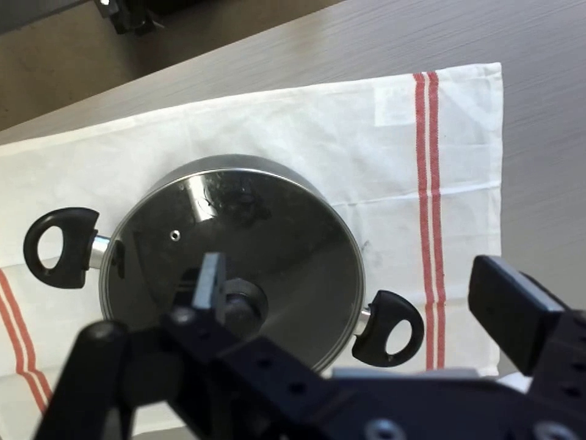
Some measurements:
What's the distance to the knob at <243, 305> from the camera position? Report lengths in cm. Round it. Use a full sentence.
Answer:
The estimated depth of the knob at <243, 305> from the camera is 36cm.
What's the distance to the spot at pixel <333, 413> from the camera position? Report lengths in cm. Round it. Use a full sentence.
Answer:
The estimated depth of the spot at pixel <333, 413> from the camera is 8cm.
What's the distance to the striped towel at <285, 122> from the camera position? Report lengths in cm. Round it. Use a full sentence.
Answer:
The estimated depth of the striped towel at <285, 122> from the camera is 48cm.
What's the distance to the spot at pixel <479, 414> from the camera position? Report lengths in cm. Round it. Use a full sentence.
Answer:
The estimated depth of the spot at pixel <479, 414> from the camera is 9cm.
